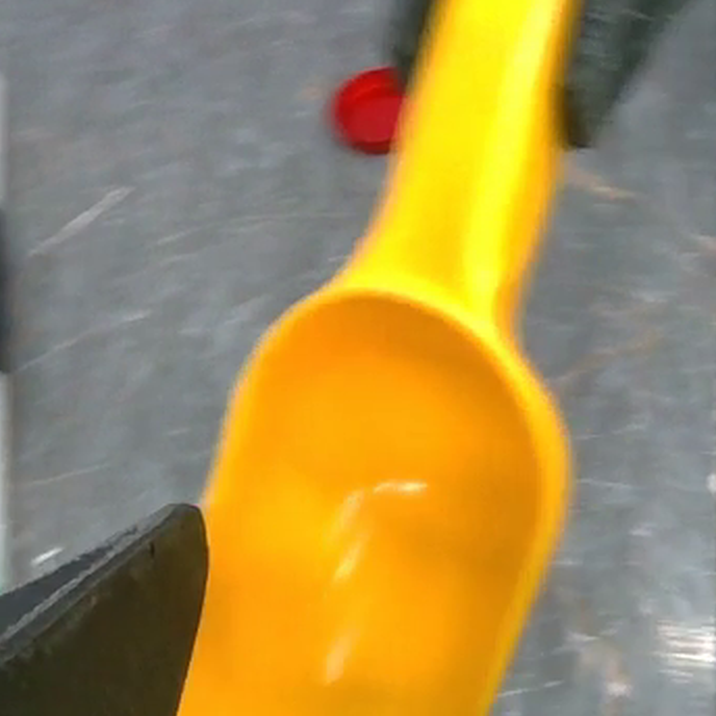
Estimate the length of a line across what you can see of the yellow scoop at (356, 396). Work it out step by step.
Physical span: about 5.4 cm
Endpoints: (239, 379), (562, 428)
Apparent span = sqrt((562 - 239)^2 + (428 - 379)^2) = 327 px
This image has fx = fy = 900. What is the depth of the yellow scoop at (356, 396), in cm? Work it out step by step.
Depth = focal length * physical span / apparent span = 900 * 5.4 / 327 = 14.9 cm
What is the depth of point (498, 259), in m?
0.13
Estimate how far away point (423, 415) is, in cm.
14.8
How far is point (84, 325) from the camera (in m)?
0.52
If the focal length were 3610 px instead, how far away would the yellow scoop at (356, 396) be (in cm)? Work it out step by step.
Depth = focal length * physical span / apparent span = 3610 * 5.4 / 327 = 59.6 cm
